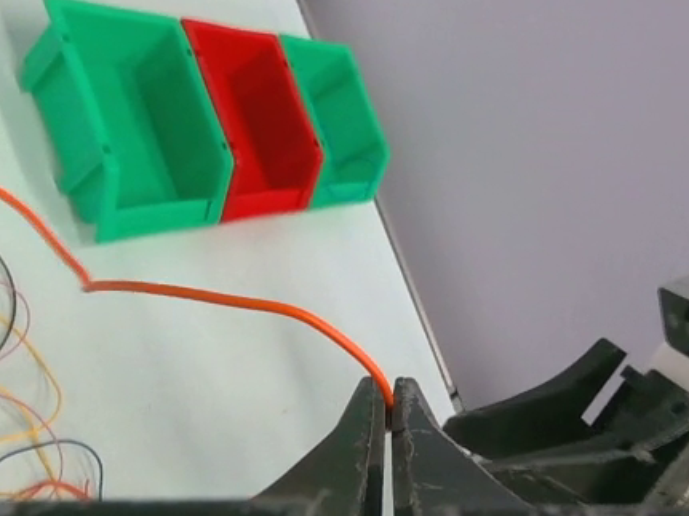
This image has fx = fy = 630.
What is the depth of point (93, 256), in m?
0.512
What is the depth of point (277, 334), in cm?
63.8
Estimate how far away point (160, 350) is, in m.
0.534
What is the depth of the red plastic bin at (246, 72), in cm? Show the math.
True size ≈ 18.0 cm
Edge pixels: (241, 29), (276, 211)
Apparent size = √((276 − 241)² + (211 − 29)²) = 185 px
Depth = focal length × true size / apparent size = 630 × 18.0 / 185 = 61.3 cm
